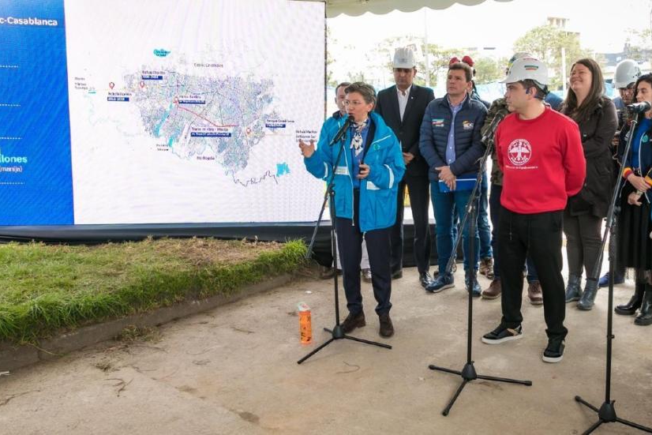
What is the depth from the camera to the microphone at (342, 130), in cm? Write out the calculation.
Edge pixels: (351, 116), (331, 145)
Real size across the line of sight ≈ 22.4 cm
Size in pixels = √((351 − 331)² + (145 − 116)²) = 35 px
Focal length ≈ 630 px
Depth = focal length × real size / size in pixels = 630 × 22.4 / 35 = 403.2 cm
